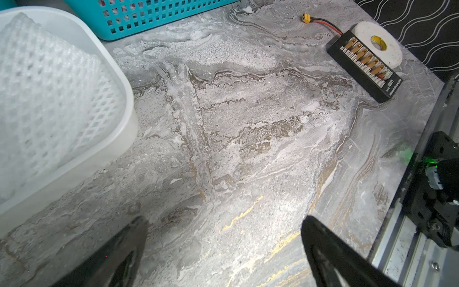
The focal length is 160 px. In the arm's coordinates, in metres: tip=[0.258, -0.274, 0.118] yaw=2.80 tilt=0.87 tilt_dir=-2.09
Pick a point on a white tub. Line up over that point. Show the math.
White tub: pixel (119, 139)
Spot straight below the gripper: (208, 215)
Offset right in the image: about -0.090 m
Offset up in the image: about 0.063 m
Image right, in the arm's axes = (cos(yaw), sin(yaw)) = (cos(2.80), sin(2.80)) = (-0.942, 0.335)
Image up, in the arm's axes = (-sin(yaw), cos(yaw)) = (-0.335, -0.942)
Move = offset right * image right + offset up * image up = -0.090 * (-0.942, 0.335) + 0.063 * (-0.335, -0.942) = (0.064, -0.089) m
Goal = tip + move = (0.258, -0.274) + (0.064, -0.089) = (0.322, -0.363) m
Distance to move = sqrt(0.064^2 + (-0.089)^2) = 0.110 m
Already lined up (within 0.02 m)? 0.110 >= 0.02, so no
